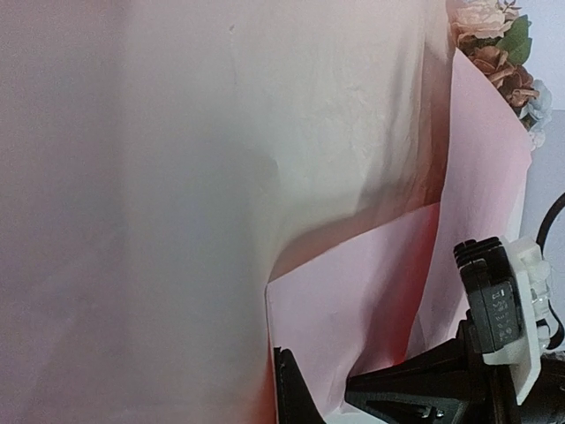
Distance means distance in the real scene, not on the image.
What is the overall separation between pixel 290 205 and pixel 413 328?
0.464 feet

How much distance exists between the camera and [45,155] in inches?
2.84

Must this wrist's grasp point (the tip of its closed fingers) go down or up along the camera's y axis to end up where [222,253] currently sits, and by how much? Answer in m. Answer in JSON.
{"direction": "up", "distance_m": 0.034}

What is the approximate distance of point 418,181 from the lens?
19.7 centimetres

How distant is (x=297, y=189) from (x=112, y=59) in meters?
0.091

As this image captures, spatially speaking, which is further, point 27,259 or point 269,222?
point 269,222

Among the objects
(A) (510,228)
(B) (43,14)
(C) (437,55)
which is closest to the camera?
(B) (43,14)

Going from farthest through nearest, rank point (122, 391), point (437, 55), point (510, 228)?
point (510, 228)
point (437, 55)
point (122, 391)

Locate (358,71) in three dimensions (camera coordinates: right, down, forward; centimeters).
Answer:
(4.6, -7.4, 14.9)

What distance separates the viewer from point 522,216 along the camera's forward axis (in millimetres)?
602

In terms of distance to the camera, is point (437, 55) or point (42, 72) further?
point (437, 55)

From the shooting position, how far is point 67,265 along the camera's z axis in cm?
8.0

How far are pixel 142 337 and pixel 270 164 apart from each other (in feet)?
0.278

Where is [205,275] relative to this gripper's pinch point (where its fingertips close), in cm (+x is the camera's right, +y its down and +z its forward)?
(-2.7, -2.6, 1.6)

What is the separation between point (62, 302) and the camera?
0.079 metres

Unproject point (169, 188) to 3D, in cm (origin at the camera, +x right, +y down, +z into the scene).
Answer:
(-3.6, -0.6, 9.8)

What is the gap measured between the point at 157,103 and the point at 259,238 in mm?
65

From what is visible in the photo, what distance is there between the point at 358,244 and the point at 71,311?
0.452 ft

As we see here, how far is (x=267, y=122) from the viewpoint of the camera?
0.389 ft

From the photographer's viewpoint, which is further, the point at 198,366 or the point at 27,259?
the point at 198,366

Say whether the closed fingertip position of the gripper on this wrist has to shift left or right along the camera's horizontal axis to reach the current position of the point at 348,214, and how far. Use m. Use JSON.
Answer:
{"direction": "right", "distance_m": 0.038}

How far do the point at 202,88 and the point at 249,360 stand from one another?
118 mm

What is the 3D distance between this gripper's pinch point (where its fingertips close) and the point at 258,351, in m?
0.040

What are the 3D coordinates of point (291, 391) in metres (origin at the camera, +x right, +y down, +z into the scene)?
(0.004, 0.047, 0.066)

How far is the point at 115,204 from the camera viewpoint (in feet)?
0.288

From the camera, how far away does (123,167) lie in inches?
3.47

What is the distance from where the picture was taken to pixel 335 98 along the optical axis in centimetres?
14.0
